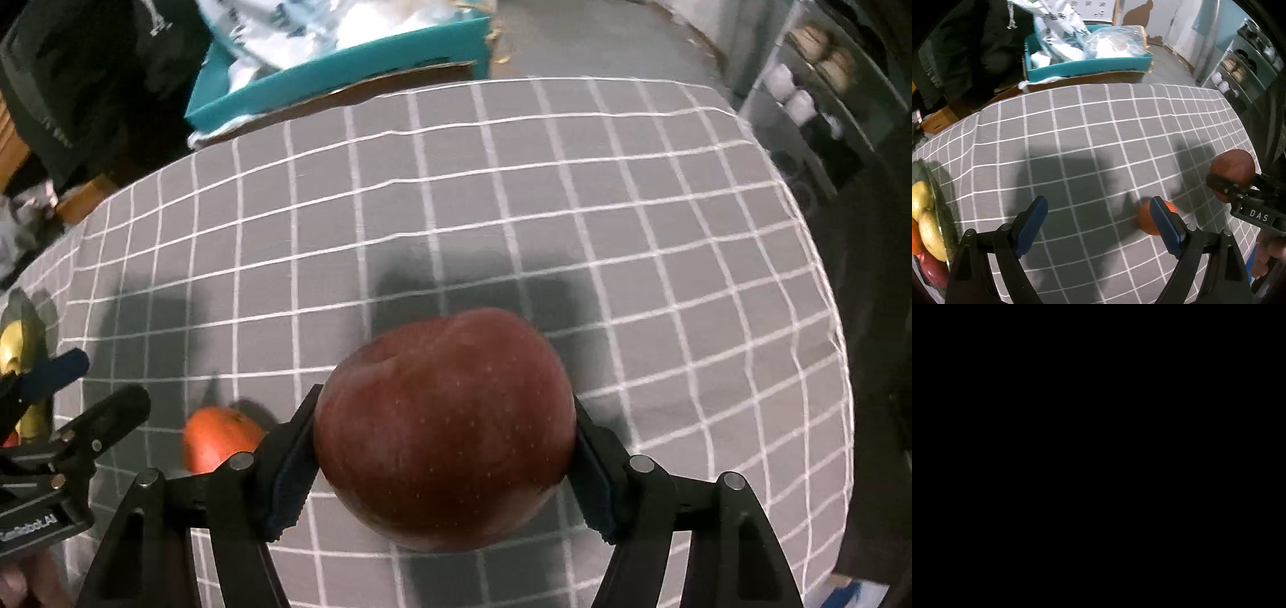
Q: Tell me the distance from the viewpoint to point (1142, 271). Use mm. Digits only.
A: 131
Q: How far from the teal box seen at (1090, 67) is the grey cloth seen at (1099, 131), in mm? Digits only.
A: 215
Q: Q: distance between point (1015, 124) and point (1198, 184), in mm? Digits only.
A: 293
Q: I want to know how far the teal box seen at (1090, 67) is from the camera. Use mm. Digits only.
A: 300
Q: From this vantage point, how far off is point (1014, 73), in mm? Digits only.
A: 543
